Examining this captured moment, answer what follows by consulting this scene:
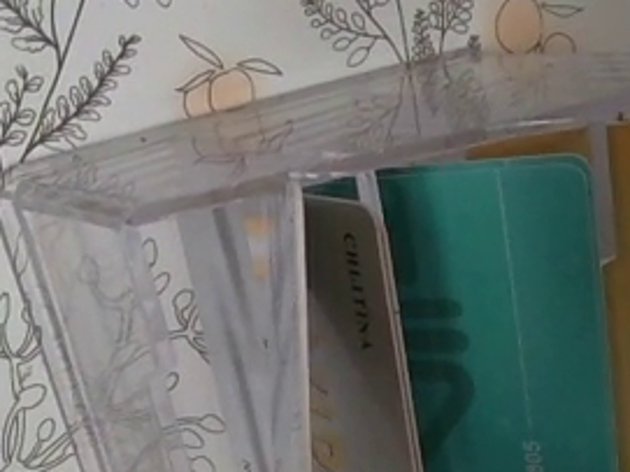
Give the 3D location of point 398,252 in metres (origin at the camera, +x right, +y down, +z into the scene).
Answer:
(0.013, 0.003, 0.143)

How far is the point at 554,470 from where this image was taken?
14.7cm

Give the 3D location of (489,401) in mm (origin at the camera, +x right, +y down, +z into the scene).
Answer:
(28, 27, 147)

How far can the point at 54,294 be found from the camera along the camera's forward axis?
16.4 cm

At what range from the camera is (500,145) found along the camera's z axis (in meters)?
0.136

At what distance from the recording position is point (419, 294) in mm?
144

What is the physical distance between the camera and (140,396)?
6.84 inches

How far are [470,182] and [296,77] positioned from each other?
0.051 m

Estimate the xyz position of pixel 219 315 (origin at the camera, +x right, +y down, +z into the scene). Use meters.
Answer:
(-0.018, 0.015, 0.168)

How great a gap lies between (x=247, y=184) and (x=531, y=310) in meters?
0.047

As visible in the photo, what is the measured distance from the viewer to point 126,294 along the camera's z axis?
16.7 centimetres

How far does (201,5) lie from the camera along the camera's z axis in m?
0.163

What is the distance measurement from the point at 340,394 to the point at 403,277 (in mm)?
22

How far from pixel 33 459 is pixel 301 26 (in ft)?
0.316

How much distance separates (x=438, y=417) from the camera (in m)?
0.152

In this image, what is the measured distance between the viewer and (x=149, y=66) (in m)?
0.162

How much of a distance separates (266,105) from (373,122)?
2.6cm
